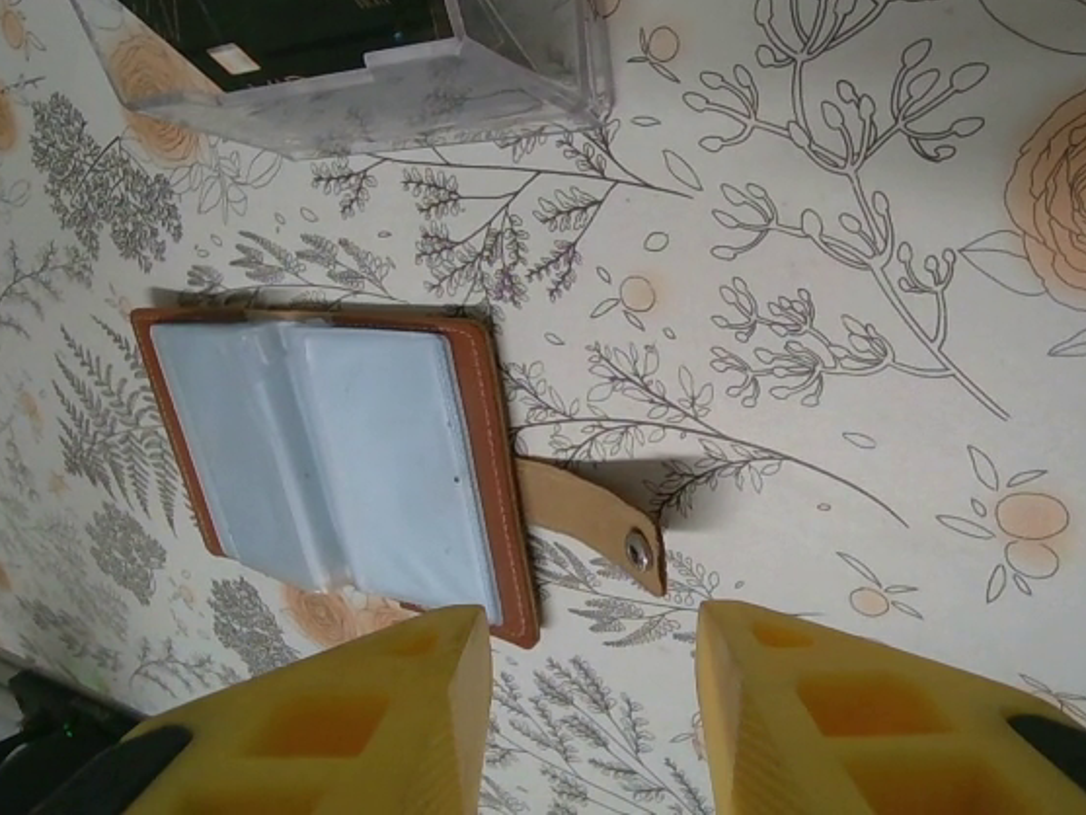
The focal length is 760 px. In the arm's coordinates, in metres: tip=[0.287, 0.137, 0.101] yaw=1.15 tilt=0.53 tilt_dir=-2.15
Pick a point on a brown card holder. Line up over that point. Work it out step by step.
Brown card holder: at (560, 502)
Where the gripper would land: (796, 381)
Offset right in the image ≈ -0.061 m
Offset up in the image ≈ -0.047 m
Image right, in the arm's axes = (cos(yaw), sin(yaw)) = (cos(1.15), sin(1.15)) = (0.408, 0.913)
Image up, in the arm's axes = (-sin(yaw), cos(yaw)) = (-0.913, 0.408)
Move = offset right · image right + offset up · image up = -0.061 · (0.408, 0.913) + (-0.047) · (-0.913, 0.408) = (0.018, -0.075) m
Goal = tip + move = (0.287, 0.137) + (0.018, -0.075) = (0.305, 0.062) m
Length of the move = √(0.018² + (-0.075)²) = 0.077 m
Lined up to begin with (within 0.02 m)? 0.077 ≥ 0.02, so no
